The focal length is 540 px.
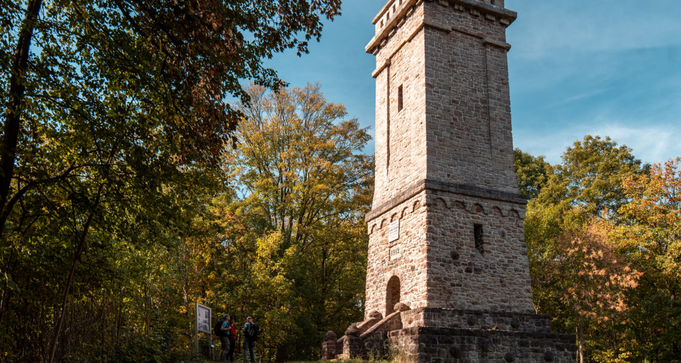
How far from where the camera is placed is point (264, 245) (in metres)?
18.3

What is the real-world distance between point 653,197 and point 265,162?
16.0 meters

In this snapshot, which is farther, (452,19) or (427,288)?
(452,19)

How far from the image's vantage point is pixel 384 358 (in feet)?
40.9

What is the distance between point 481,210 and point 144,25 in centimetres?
990

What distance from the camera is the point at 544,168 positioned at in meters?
32.8

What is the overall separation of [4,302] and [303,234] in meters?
15.9

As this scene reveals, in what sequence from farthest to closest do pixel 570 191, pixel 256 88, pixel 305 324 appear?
pixel 570 191
pixel 256 88
pixel 305 324

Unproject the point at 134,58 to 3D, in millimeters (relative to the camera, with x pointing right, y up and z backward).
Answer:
(-2895, 1733, -7486)

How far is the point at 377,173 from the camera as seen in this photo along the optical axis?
660 inches

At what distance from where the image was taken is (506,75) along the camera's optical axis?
1592cm

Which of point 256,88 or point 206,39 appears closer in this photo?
point 206,39

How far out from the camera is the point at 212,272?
18519 mm

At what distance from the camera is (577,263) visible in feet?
69.3

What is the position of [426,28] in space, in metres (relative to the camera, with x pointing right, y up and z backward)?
(2.39, 4.27, -15.11)

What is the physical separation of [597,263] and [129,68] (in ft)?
61.9

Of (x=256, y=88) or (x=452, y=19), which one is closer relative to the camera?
(x=452, y=19)

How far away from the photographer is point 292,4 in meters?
7.78

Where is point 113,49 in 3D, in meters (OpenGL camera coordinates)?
(-3.05, 1.78, -7.14)

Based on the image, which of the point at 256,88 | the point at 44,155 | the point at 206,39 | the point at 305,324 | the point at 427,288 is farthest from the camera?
the point at 256,88

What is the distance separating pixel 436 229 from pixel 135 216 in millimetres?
7350

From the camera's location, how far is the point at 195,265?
16.7 metres

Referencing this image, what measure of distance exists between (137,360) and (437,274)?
7.01 m
